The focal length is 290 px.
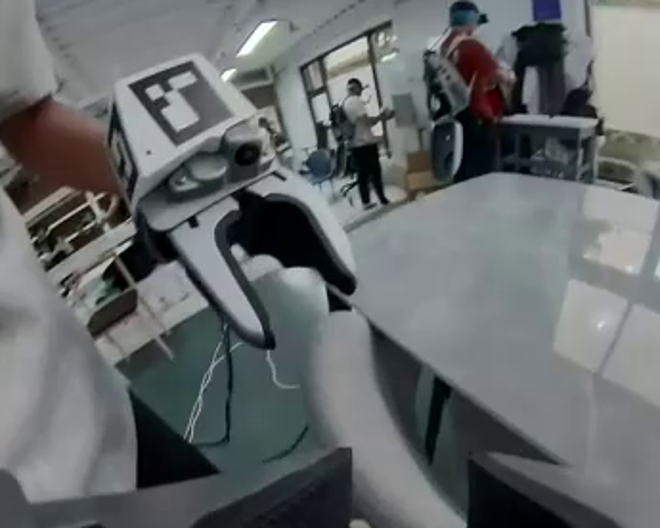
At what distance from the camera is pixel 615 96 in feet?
6.273

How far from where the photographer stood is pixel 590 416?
0.157m

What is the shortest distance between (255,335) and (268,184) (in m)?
0.115

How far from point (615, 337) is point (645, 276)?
157mm

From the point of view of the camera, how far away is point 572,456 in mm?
138

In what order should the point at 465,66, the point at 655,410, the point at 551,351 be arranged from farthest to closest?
1. the point at 465,66
2. the point at 551,351
3. the point at 655,410

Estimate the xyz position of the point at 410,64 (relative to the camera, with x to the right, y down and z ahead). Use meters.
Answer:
(0.870, -2.552, 3.262)

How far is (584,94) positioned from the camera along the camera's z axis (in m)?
1.828

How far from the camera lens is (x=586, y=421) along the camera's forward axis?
0.507 feet

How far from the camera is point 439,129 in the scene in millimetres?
2041

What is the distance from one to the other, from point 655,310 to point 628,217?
12.06 inches

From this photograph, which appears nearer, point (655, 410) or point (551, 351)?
point (655, 410)

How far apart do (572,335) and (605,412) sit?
9.7 centimetres

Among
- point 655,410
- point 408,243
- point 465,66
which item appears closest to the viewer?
point 655,410

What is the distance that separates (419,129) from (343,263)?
4.031 metres

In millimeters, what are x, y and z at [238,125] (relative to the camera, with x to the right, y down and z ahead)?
(-68, -100, 207)

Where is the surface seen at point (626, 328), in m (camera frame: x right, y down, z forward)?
(0.323, 0.060, 0.207)

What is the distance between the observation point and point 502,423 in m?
0.188

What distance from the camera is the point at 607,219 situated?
0.399 m

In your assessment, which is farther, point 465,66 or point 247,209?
point 465,66

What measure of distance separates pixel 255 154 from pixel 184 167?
50mm

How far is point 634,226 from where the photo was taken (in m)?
0.353
